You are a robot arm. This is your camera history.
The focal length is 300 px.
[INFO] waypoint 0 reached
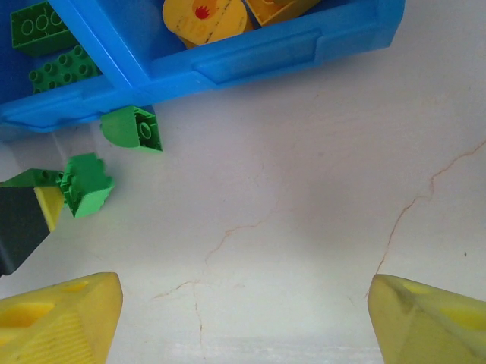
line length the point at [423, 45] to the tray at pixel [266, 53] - 4 in
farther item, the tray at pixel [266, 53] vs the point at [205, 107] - the point at [205, 107]
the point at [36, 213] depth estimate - 8 in
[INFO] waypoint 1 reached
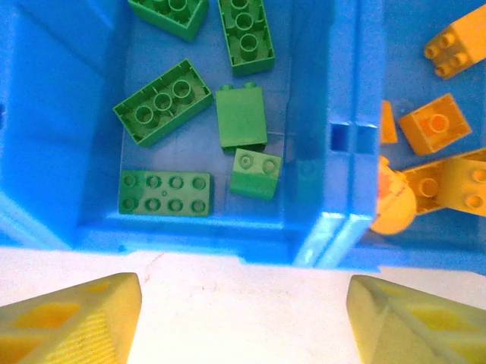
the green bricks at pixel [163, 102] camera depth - 9 in
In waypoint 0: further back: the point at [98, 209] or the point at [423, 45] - the point at [98, 209]
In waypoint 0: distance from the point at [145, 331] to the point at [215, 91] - 8 in
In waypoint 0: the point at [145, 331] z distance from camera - 9 in
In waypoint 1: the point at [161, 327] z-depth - 9 in
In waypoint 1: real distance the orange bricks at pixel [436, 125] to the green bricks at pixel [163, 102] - 8 in
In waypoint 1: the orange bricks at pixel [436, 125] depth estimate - 8 in
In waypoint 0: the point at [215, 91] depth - 9 in
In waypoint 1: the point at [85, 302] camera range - 3 in
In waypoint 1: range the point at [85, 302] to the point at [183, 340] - 7 in
